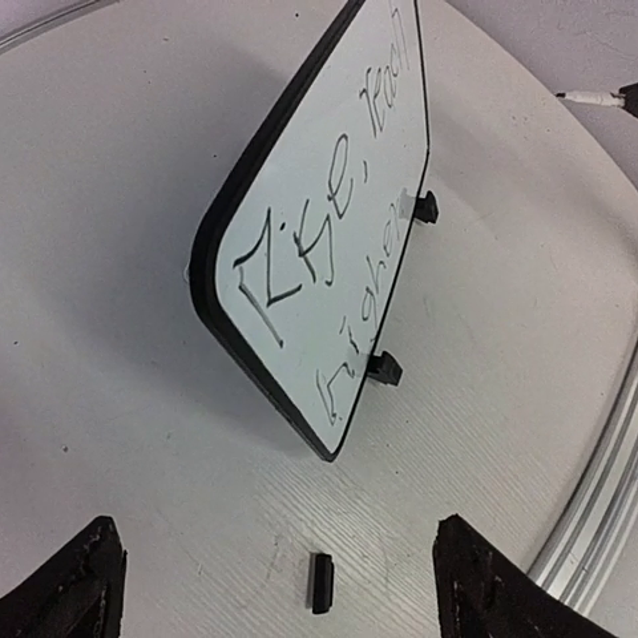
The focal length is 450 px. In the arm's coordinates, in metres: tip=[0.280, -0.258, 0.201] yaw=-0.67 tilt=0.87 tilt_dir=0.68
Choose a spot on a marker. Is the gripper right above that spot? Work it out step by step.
Marker: at (606, 99)
Going straight down, the gripper lands at: (208, 506)
Error right in the picture ~ 0.235 m
Error up in the picture ~ 0.243 m
Picture right, in the arm's axes = (cos(yaw), sin(yaw)) = (cos(-0.67), sin(-0.67)) = (0.784, -0.621)
Picture up, in the arm's axes = (-sin(yaw), cos(yaw)) = (0.621, 0.784)
Move = error right * picture right + error up * picture up = 0.235 * (0.784, -0.621) + 0.243 * (0.621, 0.784) = (0.335, 0.045) m
Goal = tip + move = (0.280, -0.258) + (0.335, 0.045) = (0.615, -0.213) m
Distance to move = sqrt(0.335**2 + 0.045**2) = 0.338 m
Lined up (within 0.02 m)? 0.338 >= 0.02, so no
